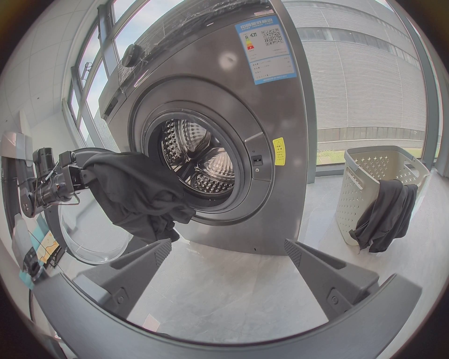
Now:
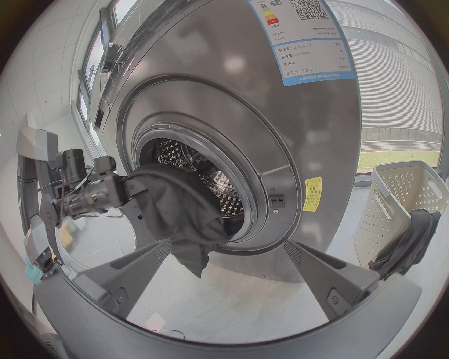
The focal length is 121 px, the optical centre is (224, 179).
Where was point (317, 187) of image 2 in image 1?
[281, 145]
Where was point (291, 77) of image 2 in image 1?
[259, 79]
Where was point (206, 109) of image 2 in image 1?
[209, 98]
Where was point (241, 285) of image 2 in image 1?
[235, 262]
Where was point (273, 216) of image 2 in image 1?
[256, 175]
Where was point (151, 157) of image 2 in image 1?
[157, 139]
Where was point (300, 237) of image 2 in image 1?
[279, 193]
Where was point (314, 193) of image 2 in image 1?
[280, 150]
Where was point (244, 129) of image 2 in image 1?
[232, 110]
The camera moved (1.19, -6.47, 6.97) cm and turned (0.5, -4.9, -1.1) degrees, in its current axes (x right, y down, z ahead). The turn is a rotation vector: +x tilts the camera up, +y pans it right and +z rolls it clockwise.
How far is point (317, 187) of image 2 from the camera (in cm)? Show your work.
Match in image 1: (281, 145)
Lens distortion: too large to triangulate
Depth by eye ~ 11.9 cm
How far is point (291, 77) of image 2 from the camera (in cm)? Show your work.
Match in image 1: (259, 79)
Lens distortion: too large to triangulate
Depth by eye ~ 7.3 cm
